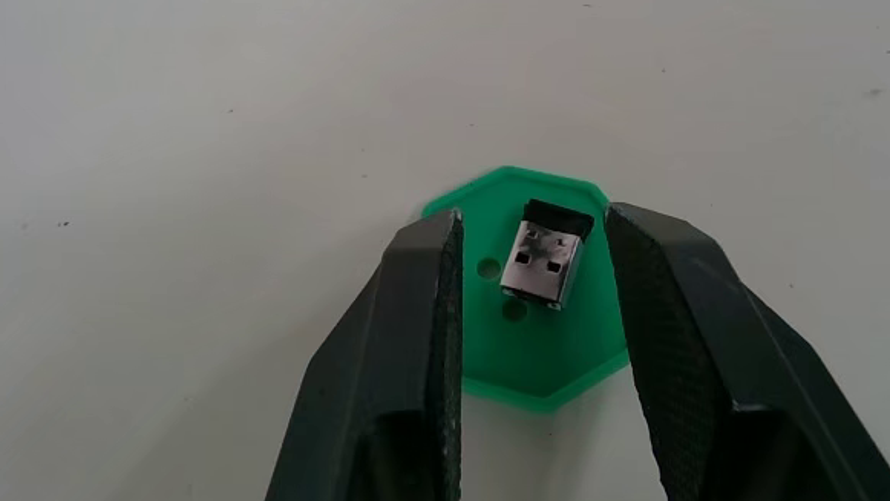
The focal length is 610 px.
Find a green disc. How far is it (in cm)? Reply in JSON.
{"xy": [533, 356], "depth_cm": 11.1}
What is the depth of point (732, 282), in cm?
7.0
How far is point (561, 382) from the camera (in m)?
0.108
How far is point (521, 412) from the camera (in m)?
0.110
